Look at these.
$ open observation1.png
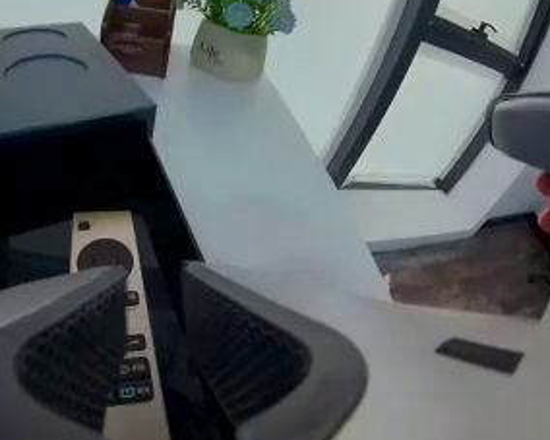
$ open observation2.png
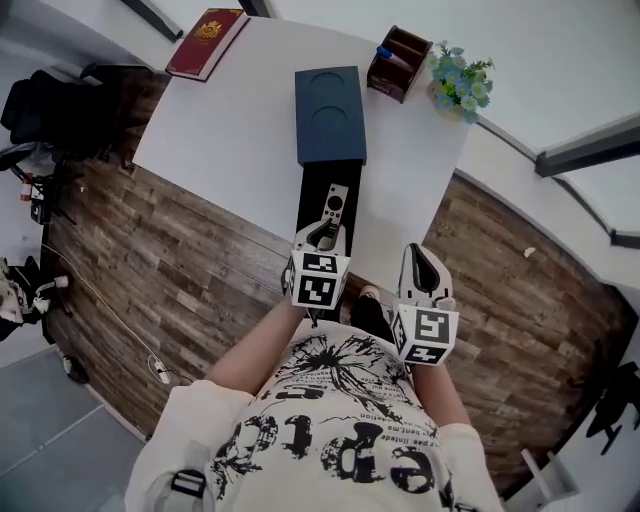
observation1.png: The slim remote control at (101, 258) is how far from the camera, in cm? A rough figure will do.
16 centimetres
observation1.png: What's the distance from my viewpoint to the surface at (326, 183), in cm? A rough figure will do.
33 centimetres
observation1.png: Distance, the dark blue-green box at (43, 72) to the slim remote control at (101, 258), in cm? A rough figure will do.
18 centimetres
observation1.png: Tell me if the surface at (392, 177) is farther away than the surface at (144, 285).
yes
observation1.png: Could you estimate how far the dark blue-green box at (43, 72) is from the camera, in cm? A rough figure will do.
17 centimetres
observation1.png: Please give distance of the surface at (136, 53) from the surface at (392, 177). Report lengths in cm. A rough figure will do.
159 centimetres
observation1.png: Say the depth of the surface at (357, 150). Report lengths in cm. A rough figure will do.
128 centimetres
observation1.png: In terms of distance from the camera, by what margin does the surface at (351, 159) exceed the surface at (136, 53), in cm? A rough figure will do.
100 centimetres
